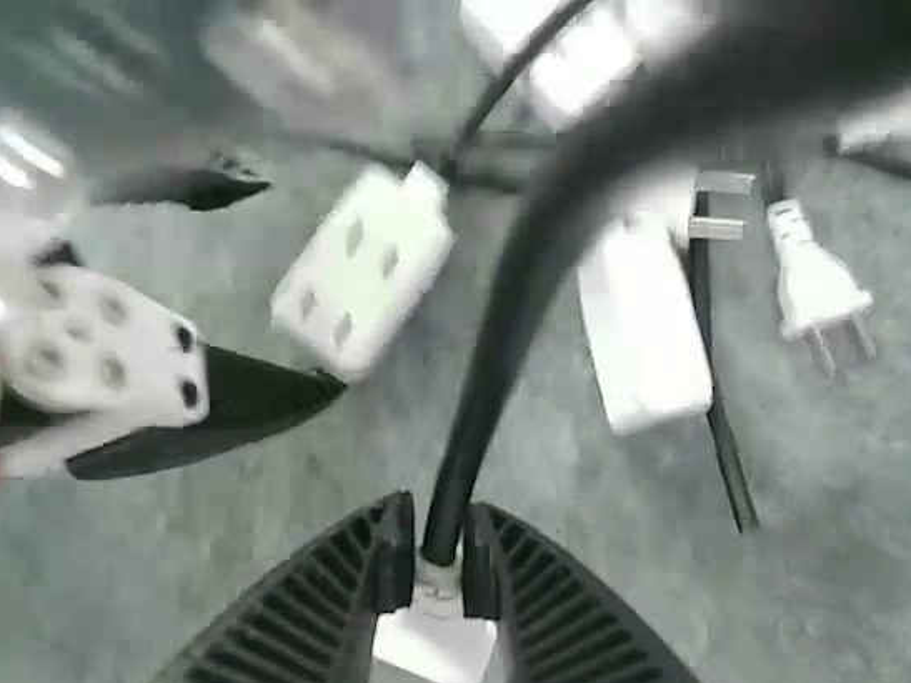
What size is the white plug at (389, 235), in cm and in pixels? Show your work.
True size: about 6.7 cm
Endpoints: (310, 349), (434, 171)
Apparent size = sqrt((434 - 310)^2 + (349 - 171)^2) = 217 px
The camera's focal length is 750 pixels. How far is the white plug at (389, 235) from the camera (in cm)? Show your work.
Depth = focal length * true size / apparent size = 750 * 6.7 / 217 = 23.2 cm
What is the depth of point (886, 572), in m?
0.227
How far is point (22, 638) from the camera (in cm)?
22.8
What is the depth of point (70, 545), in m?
0.231
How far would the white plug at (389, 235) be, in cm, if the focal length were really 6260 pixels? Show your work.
Depth = focal length * true size / apparent size = 6260 * 6.7 / 217 = 193.3 cm
